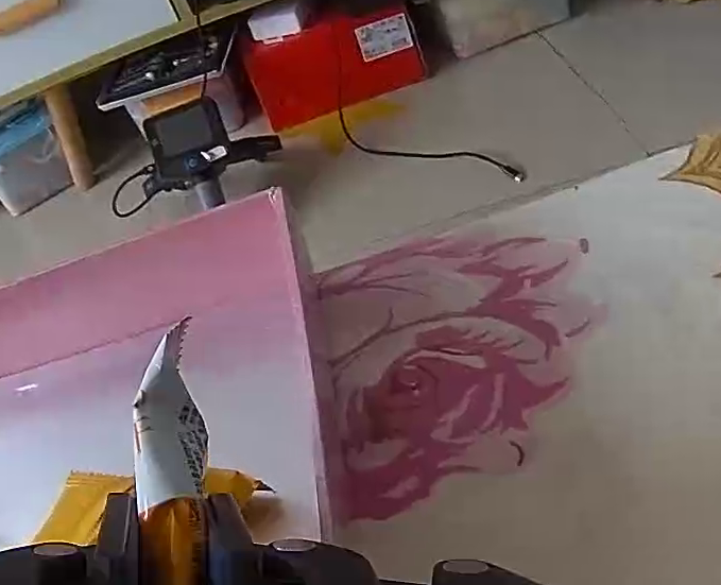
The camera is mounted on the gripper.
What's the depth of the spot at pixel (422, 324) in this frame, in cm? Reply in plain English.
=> The distance from the camera to the spot at pixel (422, 324) is 28.5 cm.
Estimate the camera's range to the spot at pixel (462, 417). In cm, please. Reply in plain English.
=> The z-distance from the camera to the spot at pixel (462, 417) is 25.0 cm.
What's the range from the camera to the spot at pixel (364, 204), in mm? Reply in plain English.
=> The range from the camera to the spot at pixel (364, 204) is 893 mm.
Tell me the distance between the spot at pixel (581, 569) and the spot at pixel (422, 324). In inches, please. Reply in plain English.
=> A string stretched from the spot at pixel (581, 569) to the spot at pixel (422, 324) would measure 4.4 in.
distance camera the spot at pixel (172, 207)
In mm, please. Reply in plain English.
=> The camera sees the spot at pixel (172, 207) at a depth of 985 mm.
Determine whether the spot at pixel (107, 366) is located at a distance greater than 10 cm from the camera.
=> yes
